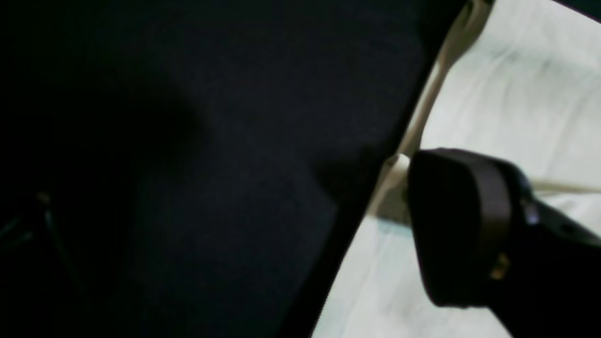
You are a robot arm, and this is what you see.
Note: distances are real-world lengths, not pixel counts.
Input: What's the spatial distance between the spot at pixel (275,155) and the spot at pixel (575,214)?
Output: Roughly 16.1 cm
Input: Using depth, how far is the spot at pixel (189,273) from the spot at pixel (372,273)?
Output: Roughly 9.8 cm
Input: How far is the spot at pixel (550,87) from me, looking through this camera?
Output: Roughly 20.4 cm
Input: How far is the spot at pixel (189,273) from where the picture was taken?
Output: Roughly 19.5 cm
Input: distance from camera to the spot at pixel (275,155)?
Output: Roughly 19.8 cm
